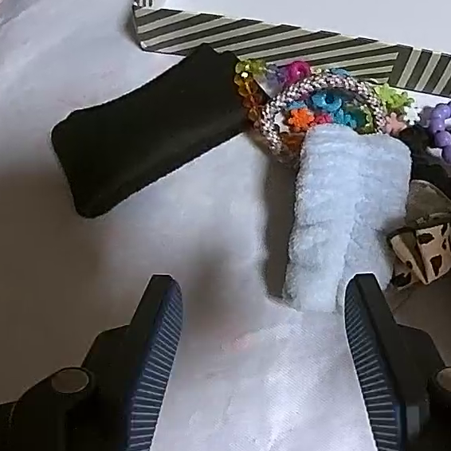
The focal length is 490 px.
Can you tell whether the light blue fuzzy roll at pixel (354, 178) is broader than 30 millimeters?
yes

